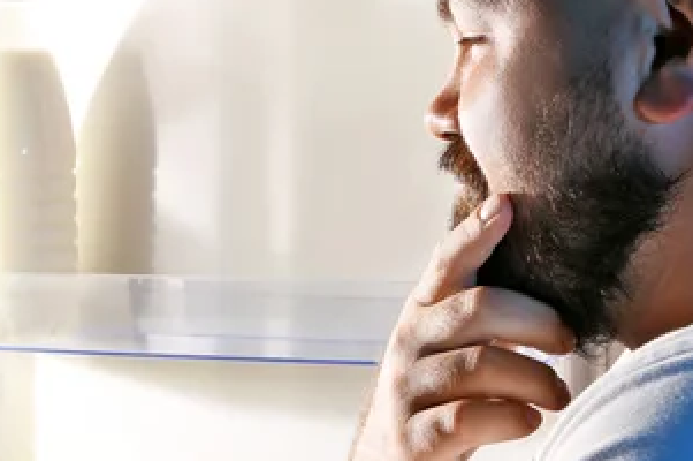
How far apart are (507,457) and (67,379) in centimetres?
41

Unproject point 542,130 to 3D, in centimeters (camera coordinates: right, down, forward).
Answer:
(9, -5, 77)

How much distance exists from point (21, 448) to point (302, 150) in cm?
39

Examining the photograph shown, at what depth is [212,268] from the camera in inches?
59.6

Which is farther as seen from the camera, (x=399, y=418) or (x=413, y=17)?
(x=413, y=17)

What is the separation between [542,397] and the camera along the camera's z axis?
0.81m

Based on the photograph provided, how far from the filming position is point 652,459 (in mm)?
554

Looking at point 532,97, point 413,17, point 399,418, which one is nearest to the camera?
point 532,97

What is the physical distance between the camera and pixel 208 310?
1498mm

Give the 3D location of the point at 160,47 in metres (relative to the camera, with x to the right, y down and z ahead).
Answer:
(-0.17, -0.16, 1.52)

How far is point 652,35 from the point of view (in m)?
0.72

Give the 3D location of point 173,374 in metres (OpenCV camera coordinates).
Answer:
(-0.16, 0.13, 1.54)

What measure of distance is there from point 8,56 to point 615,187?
88 cm

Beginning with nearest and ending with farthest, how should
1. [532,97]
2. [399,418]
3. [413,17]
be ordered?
[532,97]
[399,418]
[413,17]

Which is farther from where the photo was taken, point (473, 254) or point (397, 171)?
point (397, 171)

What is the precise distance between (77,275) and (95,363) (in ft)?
0.32

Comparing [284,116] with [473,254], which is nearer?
[473,254]

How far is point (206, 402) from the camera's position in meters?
1.54

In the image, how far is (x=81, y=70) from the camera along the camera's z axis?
5.02 feet

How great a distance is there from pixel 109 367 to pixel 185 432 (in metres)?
0.09

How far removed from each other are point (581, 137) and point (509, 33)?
6 cm

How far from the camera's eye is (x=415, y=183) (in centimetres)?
148

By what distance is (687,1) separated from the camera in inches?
28.2
